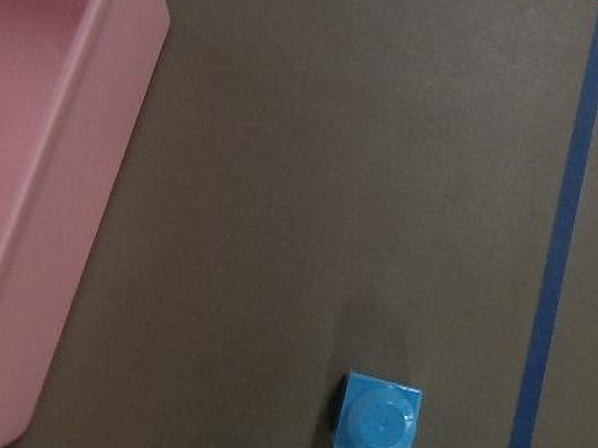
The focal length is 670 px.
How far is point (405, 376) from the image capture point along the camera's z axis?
31.5 centimetres

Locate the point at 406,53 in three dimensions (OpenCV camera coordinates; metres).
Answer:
(0.056, -0.088, 0.343)

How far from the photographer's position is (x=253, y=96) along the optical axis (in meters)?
0.34

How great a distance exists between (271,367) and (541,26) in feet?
0.73

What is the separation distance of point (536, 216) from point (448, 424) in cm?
11.0

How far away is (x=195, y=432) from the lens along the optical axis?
1.026 ft

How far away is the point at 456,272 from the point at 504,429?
0.08 meters

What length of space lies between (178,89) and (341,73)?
3.25 inches

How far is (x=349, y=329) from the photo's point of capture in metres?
0.32

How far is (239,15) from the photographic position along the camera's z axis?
349 mm

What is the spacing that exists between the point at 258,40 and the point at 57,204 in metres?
0.14

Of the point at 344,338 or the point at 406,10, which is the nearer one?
the point at 344,338

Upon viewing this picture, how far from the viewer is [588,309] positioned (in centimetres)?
31.8

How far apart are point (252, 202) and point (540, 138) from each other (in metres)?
0.15

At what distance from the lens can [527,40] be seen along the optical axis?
34.3 cm

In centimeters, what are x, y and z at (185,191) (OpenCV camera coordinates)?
(-5.5, -1.6, 33.3)

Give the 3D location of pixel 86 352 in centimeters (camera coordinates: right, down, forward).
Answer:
(-9.8, 6.0, 32.0)

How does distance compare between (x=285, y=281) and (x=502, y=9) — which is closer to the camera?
(x=285, y=281)

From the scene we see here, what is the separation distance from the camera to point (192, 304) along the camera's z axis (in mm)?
323

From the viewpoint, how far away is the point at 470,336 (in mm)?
317

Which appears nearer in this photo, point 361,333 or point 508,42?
point 361,333
